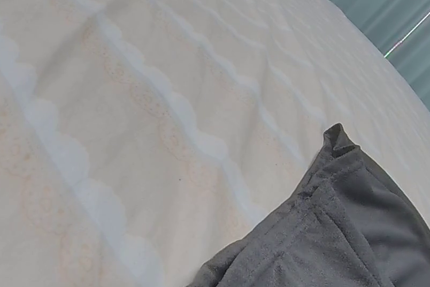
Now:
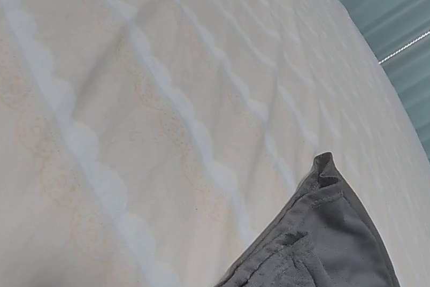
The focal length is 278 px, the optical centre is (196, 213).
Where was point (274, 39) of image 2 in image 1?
[262, 28]
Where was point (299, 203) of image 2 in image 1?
[315, 178]
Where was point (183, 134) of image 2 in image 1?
[159, 104]
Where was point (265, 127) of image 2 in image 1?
[259, 101]
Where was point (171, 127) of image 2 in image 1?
[144, 99]
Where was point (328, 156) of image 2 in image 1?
[338, 128]
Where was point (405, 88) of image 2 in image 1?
[415, 77]
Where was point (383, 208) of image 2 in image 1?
[413, 185]
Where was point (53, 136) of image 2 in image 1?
[11, 111]
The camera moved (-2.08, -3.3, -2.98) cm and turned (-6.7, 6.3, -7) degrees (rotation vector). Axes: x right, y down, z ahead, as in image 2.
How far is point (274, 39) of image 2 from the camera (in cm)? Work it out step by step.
Match in image 1: (262, 28)
Lens distortion: too large to triangulate
Depth ≈ 31.4 cm
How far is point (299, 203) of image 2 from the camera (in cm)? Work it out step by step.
Match in image 1: (315, 178)
Lens distortion: too large to triangulate
Depth ≈ 22.6 cm
